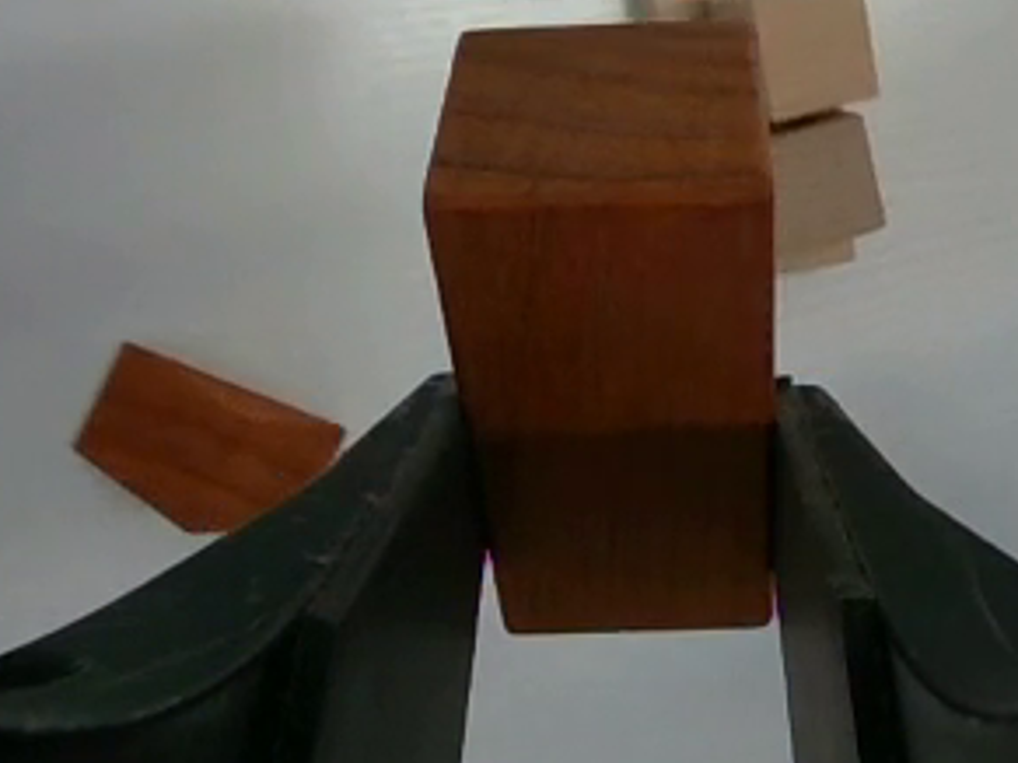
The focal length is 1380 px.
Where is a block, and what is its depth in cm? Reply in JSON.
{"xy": [599, 208], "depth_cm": 11.5}
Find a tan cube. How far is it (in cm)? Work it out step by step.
Position in the image: (827, 176)
Edges: (806, 123), (833, 249)
Span in pixels = √((833 - 806)² + (249 - 123)²) = 129 px
Physical span ≈ 3.2 cm
Depth = focal length × physical span / span in pixels = 1380 × 3.2 / 129 = 34.2 cm
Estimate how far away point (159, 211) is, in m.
0.32
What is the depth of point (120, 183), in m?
0.32
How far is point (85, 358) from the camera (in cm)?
32.3
